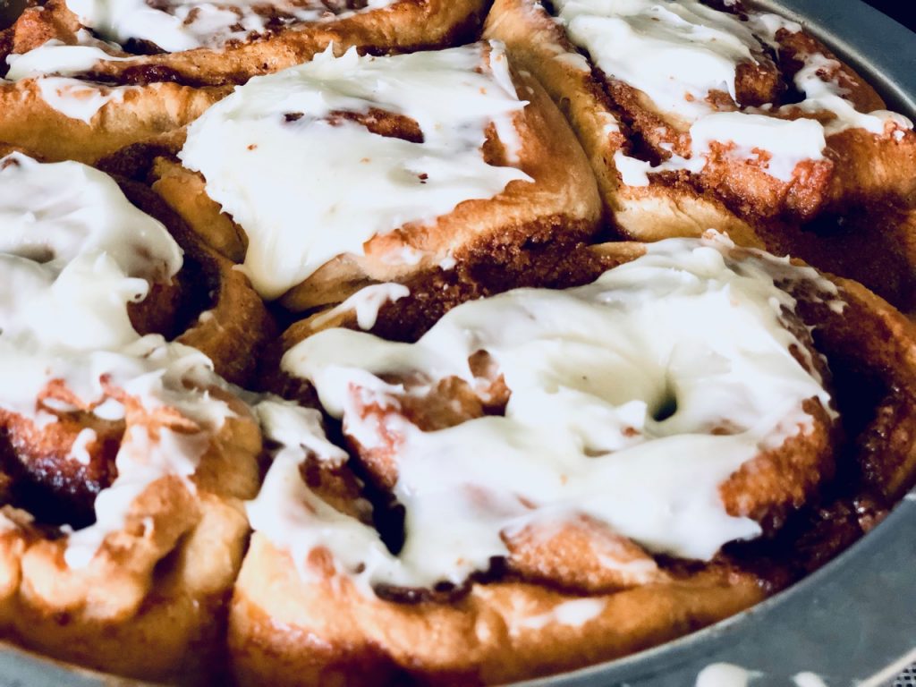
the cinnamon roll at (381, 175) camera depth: 24.3cm
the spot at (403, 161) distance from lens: 24.6cm
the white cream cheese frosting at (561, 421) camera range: 20.8cm
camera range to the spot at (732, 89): 27.0cm
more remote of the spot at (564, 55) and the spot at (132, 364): the spot at (564, 55)
